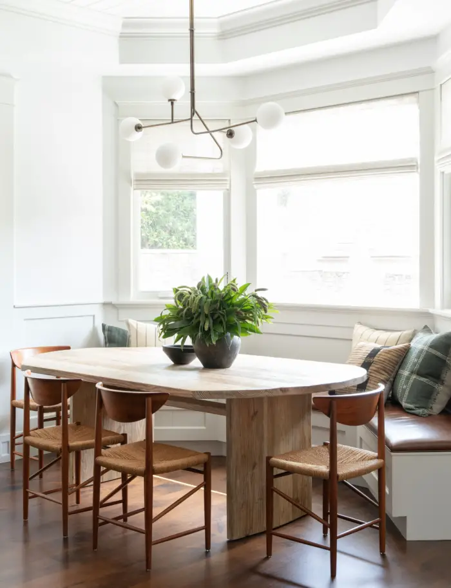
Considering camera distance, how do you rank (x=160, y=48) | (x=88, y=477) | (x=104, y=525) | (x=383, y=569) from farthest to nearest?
(x=160, y=48)
(x=88, y=477)
(x=104, y=525)
(x=383, y=569)

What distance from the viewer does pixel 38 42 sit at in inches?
182

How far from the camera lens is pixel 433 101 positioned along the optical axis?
4398 millimetres

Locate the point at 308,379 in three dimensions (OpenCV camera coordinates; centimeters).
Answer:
(39, 40, 319)

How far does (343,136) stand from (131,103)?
64.2 inches

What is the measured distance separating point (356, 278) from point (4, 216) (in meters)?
2.49

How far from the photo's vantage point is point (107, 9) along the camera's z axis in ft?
15.3

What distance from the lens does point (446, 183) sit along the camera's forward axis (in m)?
4.34

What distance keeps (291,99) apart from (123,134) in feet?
5.57

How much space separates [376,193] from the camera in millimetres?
4766

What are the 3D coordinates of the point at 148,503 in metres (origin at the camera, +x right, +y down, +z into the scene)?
(-0.33, 0.89, 2.89)

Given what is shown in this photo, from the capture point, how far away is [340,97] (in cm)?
480

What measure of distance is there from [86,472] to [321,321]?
193 cm

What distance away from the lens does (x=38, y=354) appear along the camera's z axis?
4363mm

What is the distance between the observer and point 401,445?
3246 millimetres

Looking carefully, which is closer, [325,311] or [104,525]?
[104,525]

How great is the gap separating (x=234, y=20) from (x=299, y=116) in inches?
32.3

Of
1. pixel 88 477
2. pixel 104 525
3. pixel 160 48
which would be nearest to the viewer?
pixel 104 525

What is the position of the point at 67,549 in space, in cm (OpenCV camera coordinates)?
(-73, 119, 315)

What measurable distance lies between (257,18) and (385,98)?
3.43 ft

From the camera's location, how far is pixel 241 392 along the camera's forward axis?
9.67ft

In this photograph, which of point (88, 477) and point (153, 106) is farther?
point (153, 106)

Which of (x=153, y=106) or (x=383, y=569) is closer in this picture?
(x=383, y=569)
